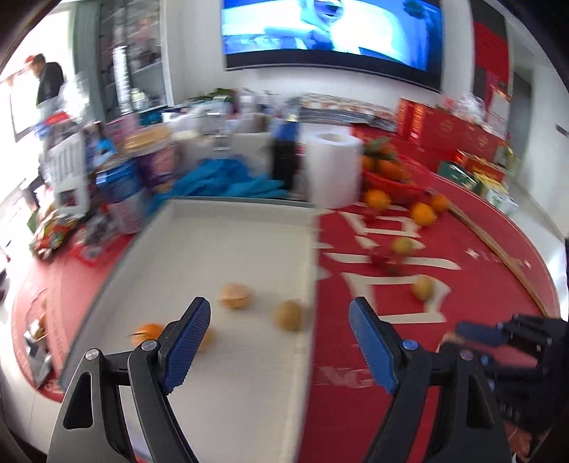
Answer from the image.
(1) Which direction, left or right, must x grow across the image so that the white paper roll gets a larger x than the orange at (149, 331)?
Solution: right
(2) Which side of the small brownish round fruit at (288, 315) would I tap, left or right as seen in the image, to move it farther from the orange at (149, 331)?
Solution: left
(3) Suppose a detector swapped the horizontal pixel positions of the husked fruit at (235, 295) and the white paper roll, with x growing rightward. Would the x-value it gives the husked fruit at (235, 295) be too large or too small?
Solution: too large
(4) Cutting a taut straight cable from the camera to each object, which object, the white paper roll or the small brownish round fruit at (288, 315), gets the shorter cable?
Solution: the small brownish round fruit
